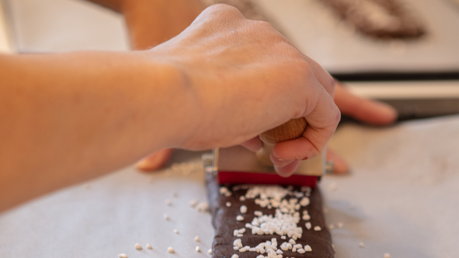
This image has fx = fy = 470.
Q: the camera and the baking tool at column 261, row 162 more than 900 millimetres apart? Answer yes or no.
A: no
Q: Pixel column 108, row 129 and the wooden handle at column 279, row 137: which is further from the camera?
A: the wooden handle at column 279, row 137
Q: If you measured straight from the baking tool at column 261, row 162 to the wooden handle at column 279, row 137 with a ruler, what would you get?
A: Roughly 73 millimetres in a straight line.
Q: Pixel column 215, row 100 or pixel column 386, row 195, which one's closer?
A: Pixel column 215, row 100 is nearer the lens.
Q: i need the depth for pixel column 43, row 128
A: That's 220 millimetres.
